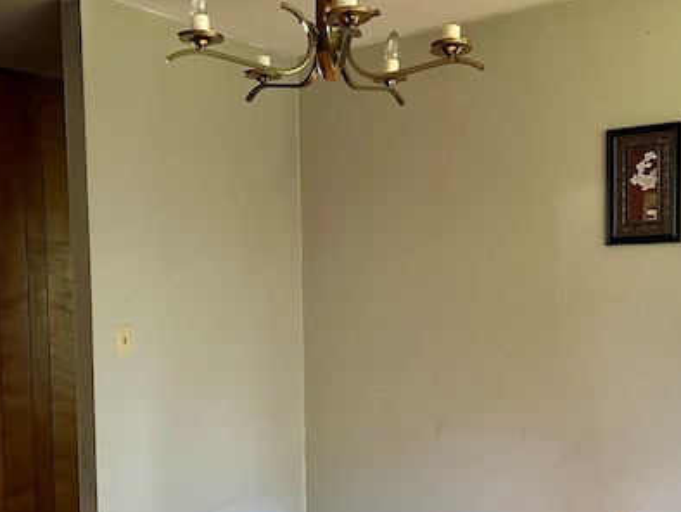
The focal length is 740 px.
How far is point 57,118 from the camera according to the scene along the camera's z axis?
3.85 meters

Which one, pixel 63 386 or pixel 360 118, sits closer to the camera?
pixel 360 118

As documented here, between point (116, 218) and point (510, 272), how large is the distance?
1.44m

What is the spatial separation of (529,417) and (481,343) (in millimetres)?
339

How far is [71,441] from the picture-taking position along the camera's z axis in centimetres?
380

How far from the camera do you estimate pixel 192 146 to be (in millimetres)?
2959

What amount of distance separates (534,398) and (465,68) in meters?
1.29

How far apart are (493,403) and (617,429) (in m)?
0.49

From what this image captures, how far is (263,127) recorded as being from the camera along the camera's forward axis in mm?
3252

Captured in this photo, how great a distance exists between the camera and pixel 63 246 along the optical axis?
3.84 m

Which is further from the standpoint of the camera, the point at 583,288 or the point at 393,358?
the point at 393,358

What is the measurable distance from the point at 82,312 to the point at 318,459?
128 cm

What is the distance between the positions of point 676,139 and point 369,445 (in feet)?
5.67

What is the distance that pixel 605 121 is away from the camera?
8.34ft

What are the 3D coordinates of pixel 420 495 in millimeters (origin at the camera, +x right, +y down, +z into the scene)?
(332, 992, 2970)

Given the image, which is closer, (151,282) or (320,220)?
(151,282)

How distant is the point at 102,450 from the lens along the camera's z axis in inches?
102

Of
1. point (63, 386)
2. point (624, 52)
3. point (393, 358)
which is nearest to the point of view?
point (624, 52)

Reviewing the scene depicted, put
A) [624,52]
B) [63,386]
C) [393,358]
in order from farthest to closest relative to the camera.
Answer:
[63,386]
[393,358]
[624,52]

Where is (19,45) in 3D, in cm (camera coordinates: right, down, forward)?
(-132, -86, 327)

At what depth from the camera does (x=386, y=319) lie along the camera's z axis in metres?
3.09

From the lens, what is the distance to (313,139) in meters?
3.34

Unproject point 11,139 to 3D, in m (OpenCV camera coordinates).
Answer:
(-1.55, -0.54, 3.68)
